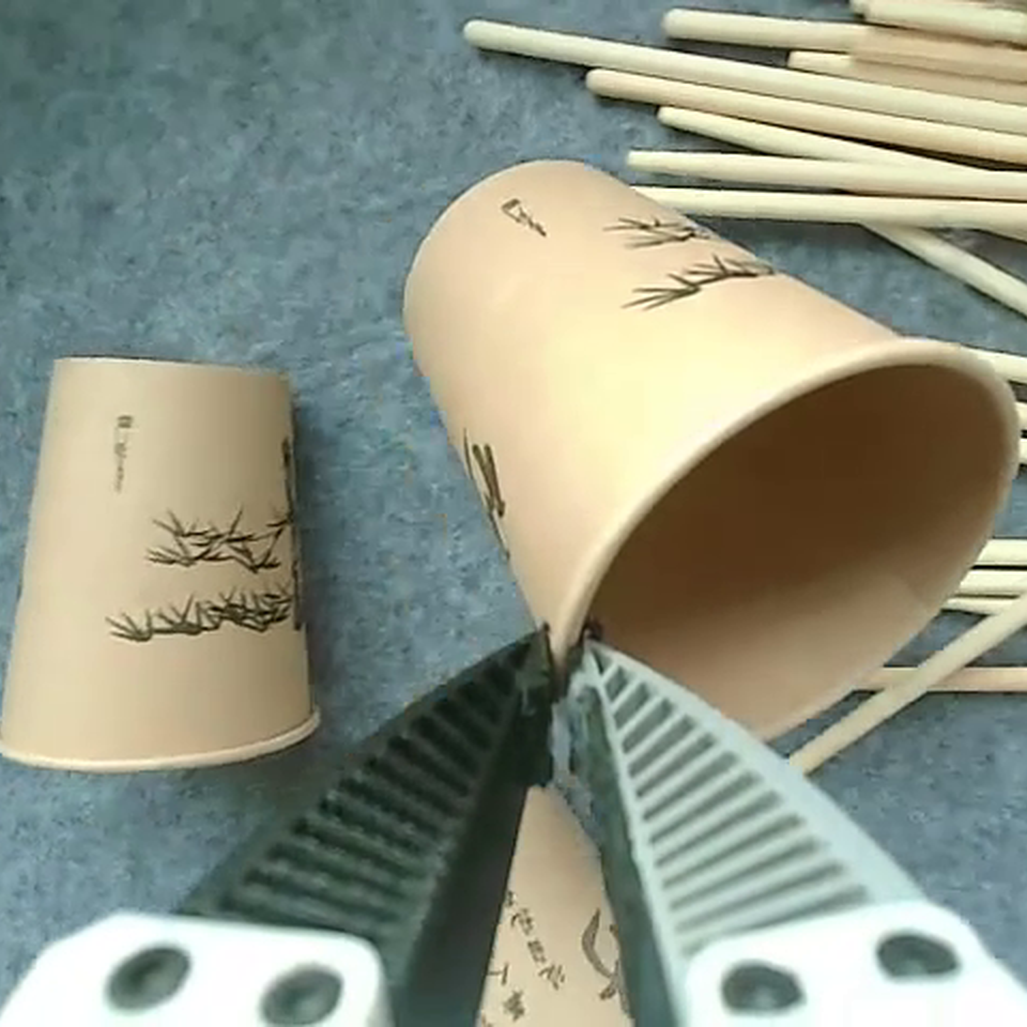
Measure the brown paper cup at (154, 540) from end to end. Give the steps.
Actual span ~ 8.4 cm
Edges: (154, 362), (154, 767)
Span in pixels = 767 - 362 = 405 px
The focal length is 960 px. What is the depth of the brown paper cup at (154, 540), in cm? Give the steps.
Distance from the camera = focal length * actual span / span in pixels = 960 * 8.4 / 405 = 19.9 cm
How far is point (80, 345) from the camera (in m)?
0.274
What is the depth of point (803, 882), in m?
0.086
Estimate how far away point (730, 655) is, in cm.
17.9
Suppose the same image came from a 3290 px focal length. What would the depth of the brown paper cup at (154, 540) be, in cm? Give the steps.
Distance from the camera = focal length * actual span / span in pixels = 3290 * 8.4 / 405 = 68.2 cm
